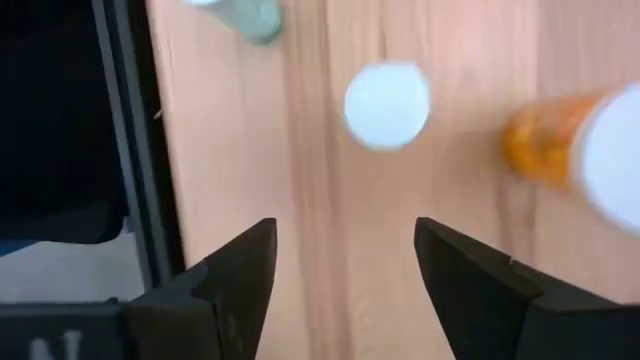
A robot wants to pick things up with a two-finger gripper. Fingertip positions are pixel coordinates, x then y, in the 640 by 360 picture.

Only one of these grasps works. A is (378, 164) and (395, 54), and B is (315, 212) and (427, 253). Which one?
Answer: A

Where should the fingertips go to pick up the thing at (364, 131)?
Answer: [[337, 65], [424, 154]]

